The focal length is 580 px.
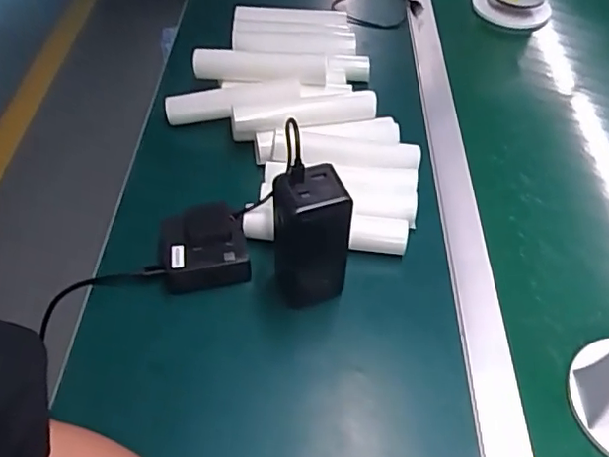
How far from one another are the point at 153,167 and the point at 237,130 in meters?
0.11

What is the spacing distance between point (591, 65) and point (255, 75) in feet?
2.65

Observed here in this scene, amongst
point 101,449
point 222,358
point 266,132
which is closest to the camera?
point 101,449

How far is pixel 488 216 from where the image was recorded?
0.64 meters

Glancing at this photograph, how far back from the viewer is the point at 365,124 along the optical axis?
26.14 inches

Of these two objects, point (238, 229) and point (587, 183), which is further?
point (587, 183)

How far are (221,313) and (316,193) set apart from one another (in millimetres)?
166

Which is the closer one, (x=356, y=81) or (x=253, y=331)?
(x=253, y=331)

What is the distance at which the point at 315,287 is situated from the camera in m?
0.54

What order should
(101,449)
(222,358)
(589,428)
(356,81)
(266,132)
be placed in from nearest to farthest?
1. (101,449)
2. (589,428)
3. (222,358)
4. (266,132)
5. (356,81)

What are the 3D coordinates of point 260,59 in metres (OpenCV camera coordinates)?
(-0.054, -0.207, 0.713)

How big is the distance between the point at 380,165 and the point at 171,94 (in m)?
0.27

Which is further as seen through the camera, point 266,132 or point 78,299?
point 266,132

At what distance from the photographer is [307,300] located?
0.54 m

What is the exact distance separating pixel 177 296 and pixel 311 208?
0.590 feet

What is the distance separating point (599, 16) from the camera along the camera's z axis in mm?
1038

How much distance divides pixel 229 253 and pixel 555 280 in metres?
0.33

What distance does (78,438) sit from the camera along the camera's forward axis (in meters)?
0.40

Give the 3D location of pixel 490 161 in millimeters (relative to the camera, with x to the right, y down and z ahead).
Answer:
(229, -83, 712)

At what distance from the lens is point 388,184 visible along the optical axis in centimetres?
61.6

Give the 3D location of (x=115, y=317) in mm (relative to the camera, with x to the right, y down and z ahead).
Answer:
(-178, 84, 546)

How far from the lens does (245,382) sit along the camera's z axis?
1.706 feet

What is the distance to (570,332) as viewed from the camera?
53.5cm
